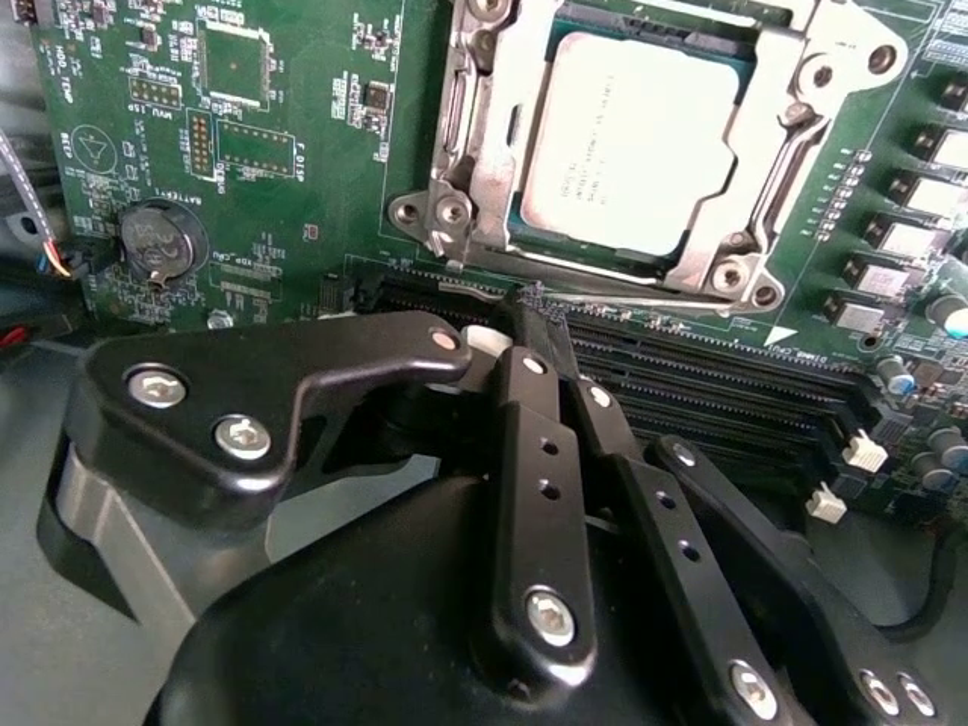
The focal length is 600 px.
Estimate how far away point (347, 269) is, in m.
0.17
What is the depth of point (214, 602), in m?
0.06
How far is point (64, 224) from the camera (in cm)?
17.4
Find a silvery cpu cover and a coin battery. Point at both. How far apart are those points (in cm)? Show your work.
Silvery cpu cover: at (481, 135), depth ≈ 13.6 cm
Coin battery: at (161, 244), depth ≈ 16.2 cm
Gap across the image ≈ 9.0 cm
Depth gap = 16.2 − 13.6 = 2.6 cm
Total distance = √(gap across the image² + depth gap²) = √(9.0² + 2.6²) = 9.4 cm
